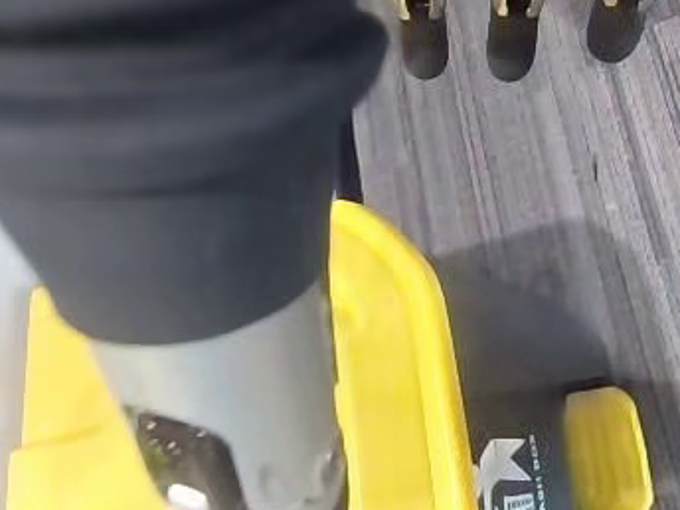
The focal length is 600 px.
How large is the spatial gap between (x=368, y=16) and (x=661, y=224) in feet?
2.055

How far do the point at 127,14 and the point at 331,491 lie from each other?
63mm

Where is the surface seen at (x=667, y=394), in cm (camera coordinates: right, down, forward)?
(32.3, 13.9, 55.6)

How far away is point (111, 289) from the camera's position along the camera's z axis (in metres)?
0.057

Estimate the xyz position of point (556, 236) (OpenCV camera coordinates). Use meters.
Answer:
(0.251, -0.022, 0.665)

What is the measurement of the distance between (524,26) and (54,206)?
14.3 cm

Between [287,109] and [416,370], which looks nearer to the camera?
[287,109]

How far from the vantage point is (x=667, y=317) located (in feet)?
1.857

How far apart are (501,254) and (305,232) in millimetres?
683

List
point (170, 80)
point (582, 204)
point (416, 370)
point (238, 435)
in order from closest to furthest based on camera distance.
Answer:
point (170, 80)
point (238, 435)
point (416, 370)
point (582, 204)

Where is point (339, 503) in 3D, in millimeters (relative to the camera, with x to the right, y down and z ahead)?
(0, 34, 86)

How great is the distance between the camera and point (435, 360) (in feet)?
0.854

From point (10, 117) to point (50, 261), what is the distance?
0.045ft

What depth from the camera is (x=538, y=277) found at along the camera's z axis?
67.2 centimetres

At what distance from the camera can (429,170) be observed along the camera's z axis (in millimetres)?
822

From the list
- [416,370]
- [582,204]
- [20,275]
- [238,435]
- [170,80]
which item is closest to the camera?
[170,80]

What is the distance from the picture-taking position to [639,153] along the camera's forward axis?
61.4 cm

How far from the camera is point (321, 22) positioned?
0.167ft

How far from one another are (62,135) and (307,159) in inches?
0.76

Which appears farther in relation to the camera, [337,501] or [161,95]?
[337,501]

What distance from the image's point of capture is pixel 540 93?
71.5cm

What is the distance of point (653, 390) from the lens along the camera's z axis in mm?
565

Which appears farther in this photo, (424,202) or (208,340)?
(424,202)
